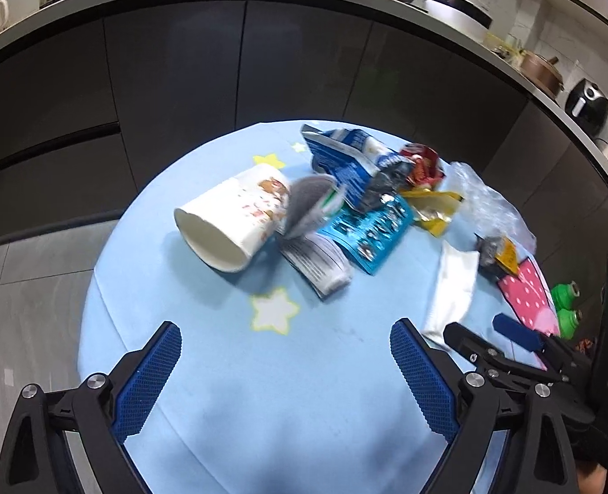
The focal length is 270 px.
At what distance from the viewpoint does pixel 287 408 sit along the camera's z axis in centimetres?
16.1

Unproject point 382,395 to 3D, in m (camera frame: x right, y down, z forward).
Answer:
(0.060, 0.111, 0.177)

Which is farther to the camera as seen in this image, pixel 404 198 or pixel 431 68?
pixel 431 68

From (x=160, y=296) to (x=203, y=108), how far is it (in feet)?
2.08

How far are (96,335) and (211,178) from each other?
0.19 metres

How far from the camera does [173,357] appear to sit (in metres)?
0.10

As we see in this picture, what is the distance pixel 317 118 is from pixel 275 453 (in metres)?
0.84

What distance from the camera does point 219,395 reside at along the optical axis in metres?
0.15

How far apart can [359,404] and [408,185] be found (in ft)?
0.75

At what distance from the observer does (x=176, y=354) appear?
10.1 centimetres

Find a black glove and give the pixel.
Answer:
[598,442]

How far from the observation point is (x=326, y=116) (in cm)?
78.4

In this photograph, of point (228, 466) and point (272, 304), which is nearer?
point (228, 466)

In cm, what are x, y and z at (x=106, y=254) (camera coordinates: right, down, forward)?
(-17.0, 0.5, 19.2)

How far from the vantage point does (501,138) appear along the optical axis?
109.5 cm

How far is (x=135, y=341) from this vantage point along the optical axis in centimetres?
16.0

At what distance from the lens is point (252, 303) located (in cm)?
20.1

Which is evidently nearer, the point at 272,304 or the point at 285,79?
the point at 272,304
